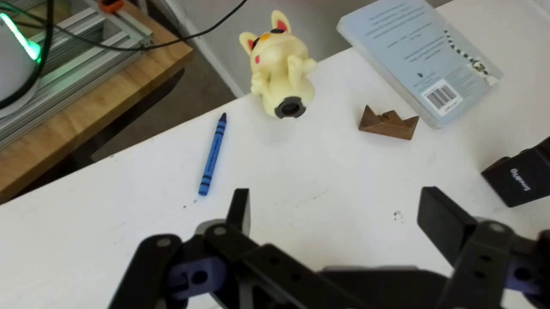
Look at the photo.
* **dist the yellow toy animal at (281, 71) to point (131, 245) (mm):** 189
* **camera range to the bench at (309, 167) (mm):** 301
* **spatial distance the bench at (309, 167) to point (118, 19) (mm):** 466
* **line length point (487, 185) to point (401, 201) (mm):** 129
* **point (131, 245) depth from viewpoint (mm):** 236
* **the yellow toy animal at (281, 71) depth estimate (mm):** 285
